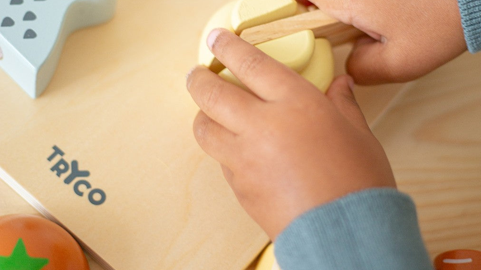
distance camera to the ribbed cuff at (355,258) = 28.9cm
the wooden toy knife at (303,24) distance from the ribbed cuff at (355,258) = 11.2cm
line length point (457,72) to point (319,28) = 8.3cm
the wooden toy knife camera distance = 35.6cm
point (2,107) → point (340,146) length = 14.4cm
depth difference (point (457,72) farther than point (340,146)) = 9.0cm
